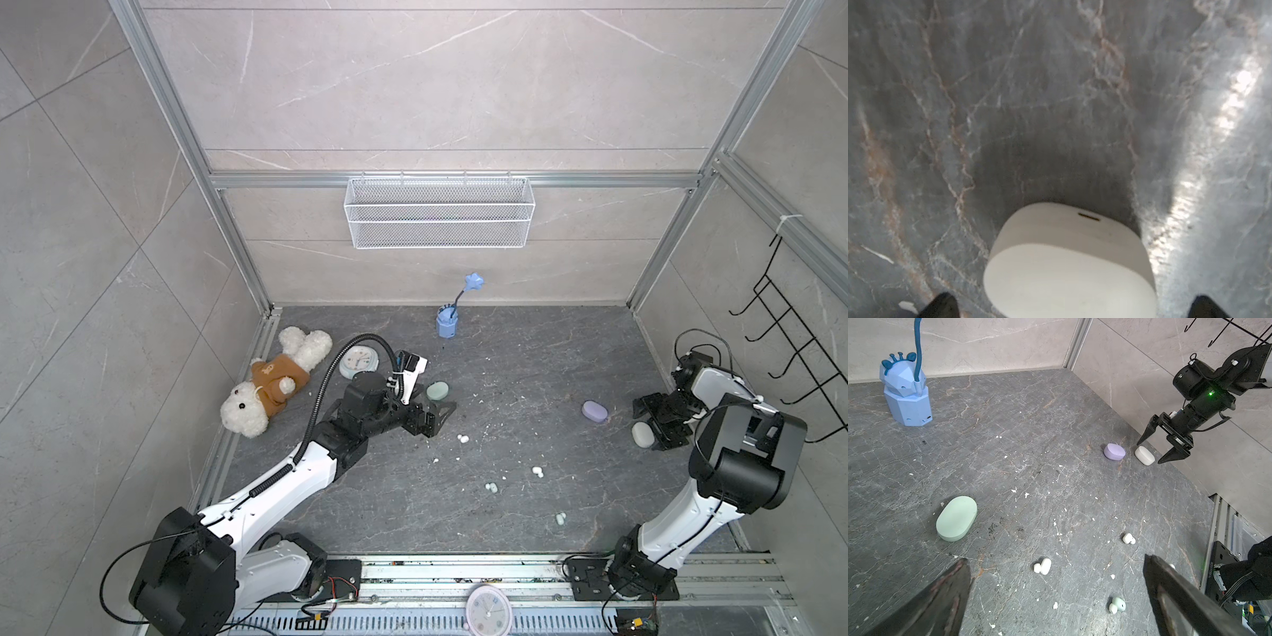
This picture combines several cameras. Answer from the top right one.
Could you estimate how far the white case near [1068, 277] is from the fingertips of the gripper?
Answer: 0.4 inches.
